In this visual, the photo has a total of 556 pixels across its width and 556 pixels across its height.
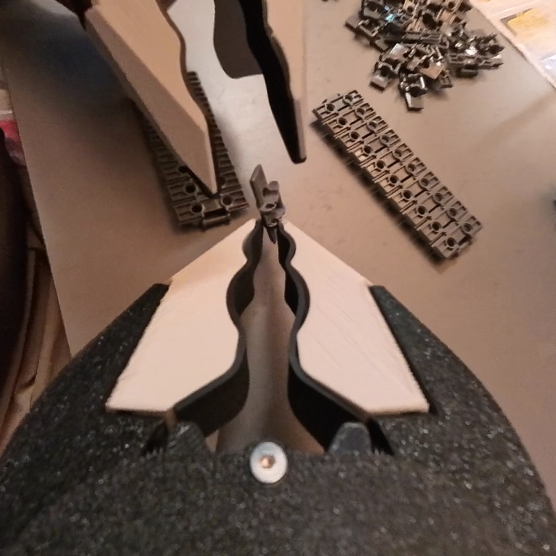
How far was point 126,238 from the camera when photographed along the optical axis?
161mm

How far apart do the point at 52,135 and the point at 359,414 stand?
0.654ft

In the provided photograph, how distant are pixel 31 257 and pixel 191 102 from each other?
0.19 metres

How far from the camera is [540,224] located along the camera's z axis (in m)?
0.21

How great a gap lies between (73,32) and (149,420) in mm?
240

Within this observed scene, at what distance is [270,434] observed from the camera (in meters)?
0.15

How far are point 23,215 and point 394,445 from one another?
0.24m

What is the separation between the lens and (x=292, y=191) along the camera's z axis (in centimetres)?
18.5

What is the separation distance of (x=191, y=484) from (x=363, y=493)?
0.03 m

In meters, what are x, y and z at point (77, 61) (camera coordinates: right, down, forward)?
(-0.119, -0.129, 0.183)

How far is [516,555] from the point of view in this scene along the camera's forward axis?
0.05 meters

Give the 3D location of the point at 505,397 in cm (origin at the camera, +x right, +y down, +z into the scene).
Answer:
(11.6, 6.0, 17.3)

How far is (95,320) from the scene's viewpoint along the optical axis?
14.9cm

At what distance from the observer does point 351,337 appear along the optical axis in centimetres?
8.1

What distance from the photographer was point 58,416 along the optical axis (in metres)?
0.06

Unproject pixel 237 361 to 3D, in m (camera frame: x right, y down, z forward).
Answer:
(-0.009, 0.018, 0.074)

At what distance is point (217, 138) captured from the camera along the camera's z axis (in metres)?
0.18

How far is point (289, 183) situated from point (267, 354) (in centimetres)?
9.6
